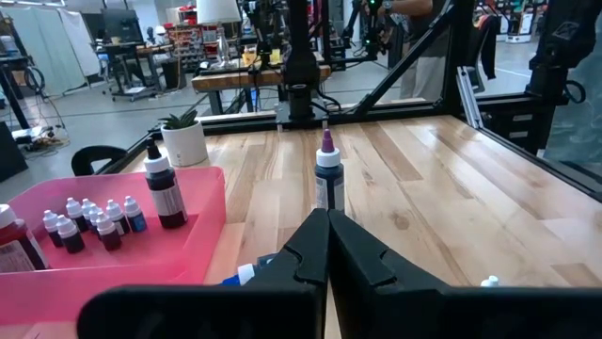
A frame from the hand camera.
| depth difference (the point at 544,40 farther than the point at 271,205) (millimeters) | 302 |
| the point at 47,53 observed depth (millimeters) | 3685 |
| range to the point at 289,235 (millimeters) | 383 |
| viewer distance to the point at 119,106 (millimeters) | 3913 |
